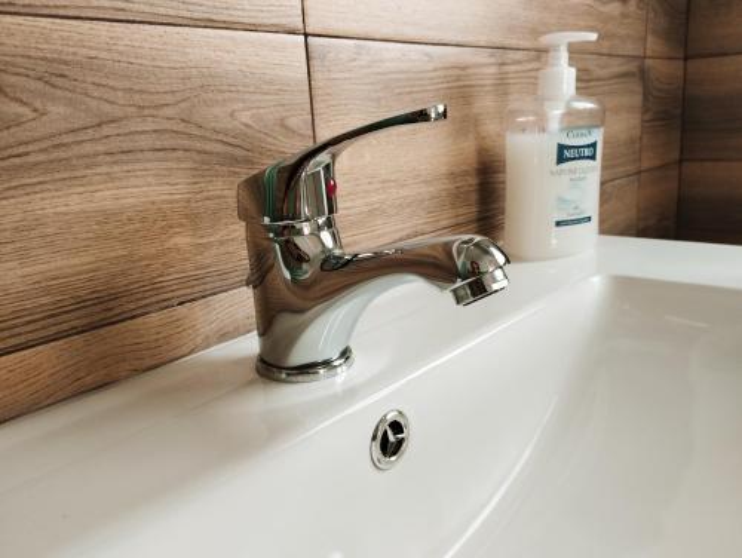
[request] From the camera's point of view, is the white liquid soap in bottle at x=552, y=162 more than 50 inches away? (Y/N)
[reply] N
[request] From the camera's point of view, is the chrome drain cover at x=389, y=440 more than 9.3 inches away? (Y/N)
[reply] Y
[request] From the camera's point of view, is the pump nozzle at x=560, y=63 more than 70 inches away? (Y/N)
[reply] N
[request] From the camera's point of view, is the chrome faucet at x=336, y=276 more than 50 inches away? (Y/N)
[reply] N
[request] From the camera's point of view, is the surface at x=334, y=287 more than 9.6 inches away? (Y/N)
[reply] Y
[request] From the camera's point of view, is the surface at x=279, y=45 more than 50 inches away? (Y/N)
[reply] N
